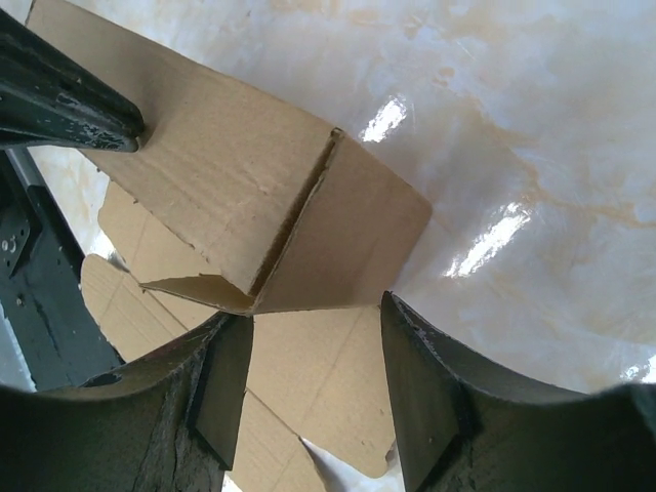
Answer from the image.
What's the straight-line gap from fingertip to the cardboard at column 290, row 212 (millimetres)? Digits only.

56

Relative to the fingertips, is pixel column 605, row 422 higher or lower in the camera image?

lower

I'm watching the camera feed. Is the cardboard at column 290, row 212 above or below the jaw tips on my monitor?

above

